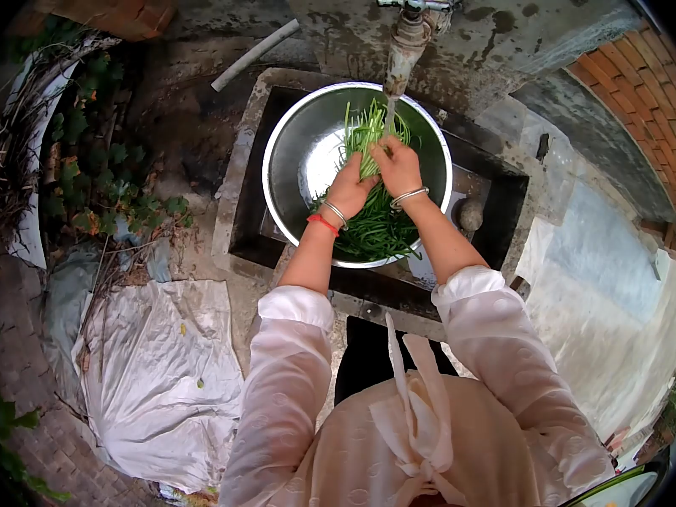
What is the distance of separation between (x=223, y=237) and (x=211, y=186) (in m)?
0.732

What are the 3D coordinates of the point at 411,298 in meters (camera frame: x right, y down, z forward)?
(0.202, 0.125, 0.694)

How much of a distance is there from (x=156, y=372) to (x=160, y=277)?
0.630 metres

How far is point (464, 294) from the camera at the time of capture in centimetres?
30.9

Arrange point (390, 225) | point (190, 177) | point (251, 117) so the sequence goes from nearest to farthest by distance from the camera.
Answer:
point (390, 225) → point (251, 117) → point (190, 177)

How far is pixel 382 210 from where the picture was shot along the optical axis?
0.500 meters

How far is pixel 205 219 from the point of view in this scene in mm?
1239

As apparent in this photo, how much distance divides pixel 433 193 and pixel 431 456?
45.0cm

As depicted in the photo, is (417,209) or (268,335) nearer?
(268,335)

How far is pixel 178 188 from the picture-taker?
1172mm

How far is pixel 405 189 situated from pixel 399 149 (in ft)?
0.217

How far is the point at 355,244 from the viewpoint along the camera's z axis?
485 mm

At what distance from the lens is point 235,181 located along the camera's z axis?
0.590 meters

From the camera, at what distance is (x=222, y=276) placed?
1.298 metres

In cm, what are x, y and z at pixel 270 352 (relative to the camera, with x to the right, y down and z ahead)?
(-8.5, 12.5, 30.5)

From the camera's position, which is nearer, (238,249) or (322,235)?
(322,235)

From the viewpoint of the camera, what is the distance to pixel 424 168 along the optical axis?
489mm

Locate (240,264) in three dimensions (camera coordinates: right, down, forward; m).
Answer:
(-0.253, 0.030, 0.645)

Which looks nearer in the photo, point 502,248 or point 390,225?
point 390,225

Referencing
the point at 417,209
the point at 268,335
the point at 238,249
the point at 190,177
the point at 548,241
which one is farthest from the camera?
the point at 190,177

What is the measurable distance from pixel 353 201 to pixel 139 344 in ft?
5.470

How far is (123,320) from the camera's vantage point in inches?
49.46

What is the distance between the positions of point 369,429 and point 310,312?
0.170 meters
